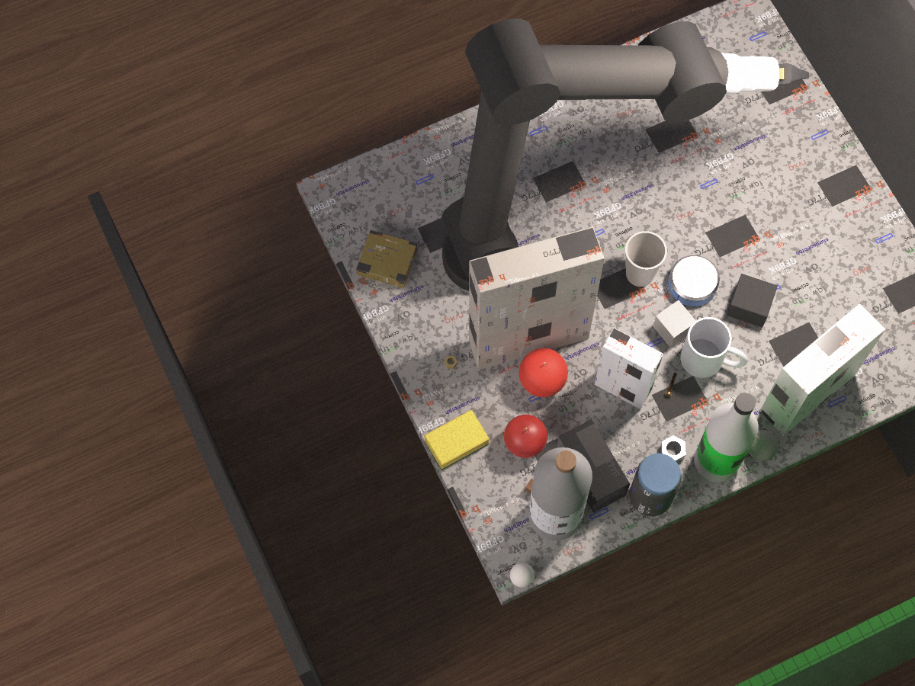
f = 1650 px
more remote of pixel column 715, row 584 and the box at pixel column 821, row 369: pixel column 715, row 584
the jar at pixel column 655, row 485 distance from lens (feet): 8
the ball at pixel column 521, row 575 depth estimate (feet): 9
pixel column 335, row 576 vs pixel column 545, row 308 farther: pixel column 335, row 576
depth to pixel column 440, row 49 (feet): 12
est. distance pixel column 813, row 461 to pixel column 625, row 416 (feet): 3
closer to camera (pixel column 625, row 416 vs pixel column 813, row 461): pixel column 625, row 416
